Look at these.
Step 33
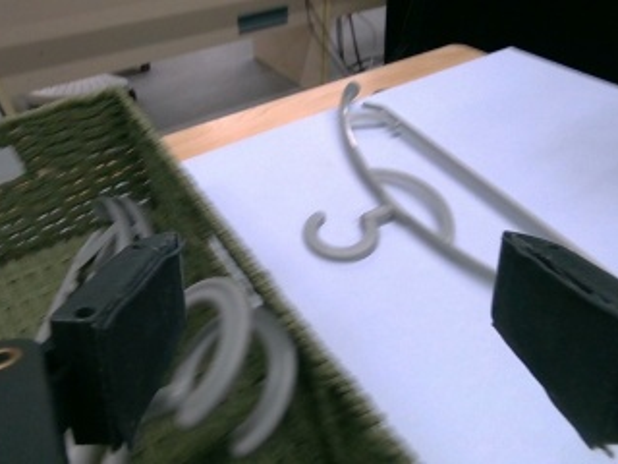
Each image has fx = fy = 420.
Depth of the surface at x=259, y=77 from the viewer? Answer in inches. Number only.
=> 78.3
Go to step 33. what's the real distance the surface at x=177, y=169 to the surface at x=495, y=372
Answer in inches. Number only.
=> 9.5
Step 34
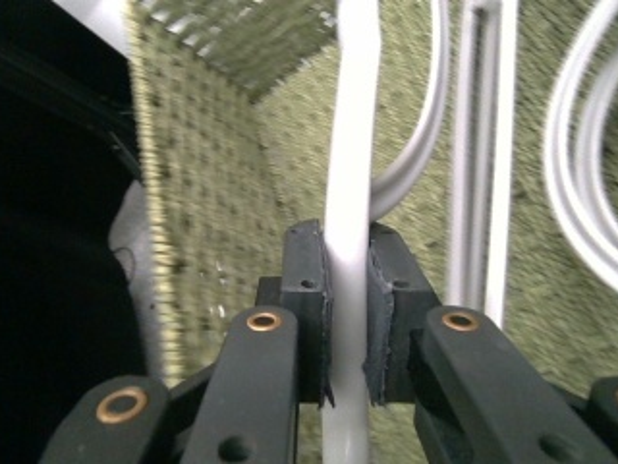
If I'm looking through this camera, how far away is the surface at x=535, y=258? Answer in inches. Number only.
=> 7.9
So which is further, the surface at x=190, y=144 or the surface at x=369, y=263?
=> surface at x=190, y=144
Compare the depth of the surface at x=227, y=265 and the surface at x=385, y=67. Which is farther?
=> surface at x=385, y=67
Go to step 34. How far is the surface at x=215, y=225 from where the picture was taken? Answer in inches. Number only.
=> 8.2
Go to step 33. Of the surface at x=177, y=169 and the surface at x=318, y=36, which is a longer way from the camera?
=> surface at x=318, y=36
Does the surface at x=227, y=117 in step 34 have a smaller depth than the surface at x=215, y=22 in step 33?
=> Yes
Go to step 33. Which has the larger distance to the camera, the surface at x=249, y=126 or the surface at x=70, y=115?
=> surface at x=249, y=126
